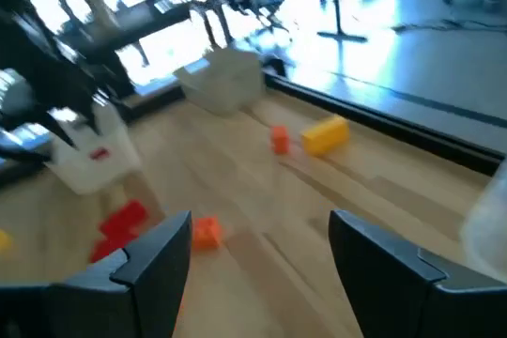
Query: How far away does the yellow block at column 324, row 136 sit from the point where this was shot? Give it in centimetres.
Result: Maybe 43.1 cm.
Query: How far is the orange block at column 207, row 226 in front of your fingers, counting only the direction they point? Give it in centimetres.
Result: 21.7 cm.
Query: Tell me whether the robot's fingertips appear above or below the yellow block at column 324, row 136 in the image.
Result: The robot's fingertips appear below the yellow block at column 324, row 136 in the image.
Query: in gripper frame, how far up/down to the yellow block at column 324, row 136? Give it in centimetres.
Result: Move the gripper 5.1 cm down.
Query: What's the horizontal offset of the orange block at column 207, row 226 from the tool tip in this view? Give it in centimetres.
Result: About 4.3 cm to the left, I think.
